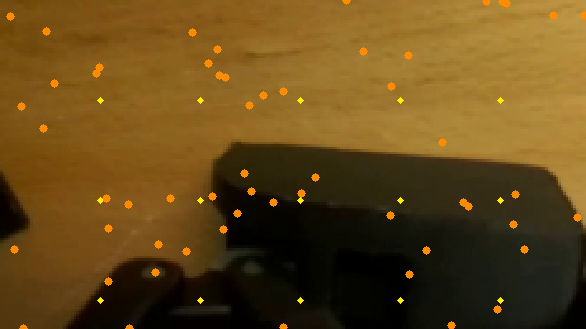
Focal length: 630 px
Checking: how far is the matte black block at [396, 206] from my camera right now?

0.126 m

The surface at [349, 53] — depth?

0.164 m

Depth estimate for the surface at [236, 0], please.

0.165 m

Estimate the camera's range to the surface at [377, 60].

0.163 m

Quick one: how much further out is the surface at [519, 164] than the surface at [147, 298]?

0.044 m

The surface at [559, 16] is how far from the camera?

0.151 m

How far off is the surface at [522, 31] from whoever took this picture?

0.154 m

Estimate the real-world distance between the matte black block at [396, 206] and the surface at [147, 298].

0.051 m

